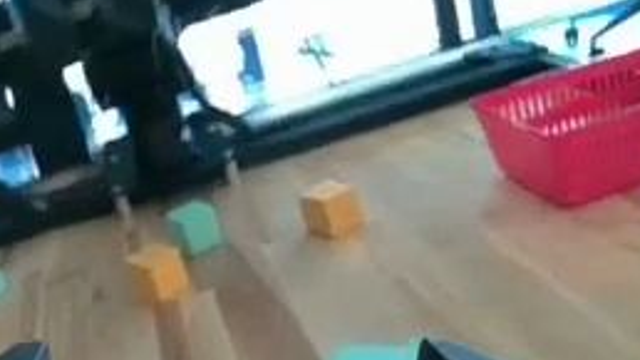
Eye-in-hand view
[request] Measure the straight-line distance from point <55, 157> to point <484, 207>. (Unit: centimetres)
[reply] 64.9 cm.
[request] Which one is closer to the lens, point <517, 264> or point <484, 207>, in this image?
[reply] Point <517, 264>.
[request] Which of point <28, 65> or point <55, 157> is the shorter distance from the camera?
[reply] Point <28, 65>.
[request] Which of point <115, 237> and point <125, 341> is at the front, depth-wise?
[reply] Point <125, 341>.
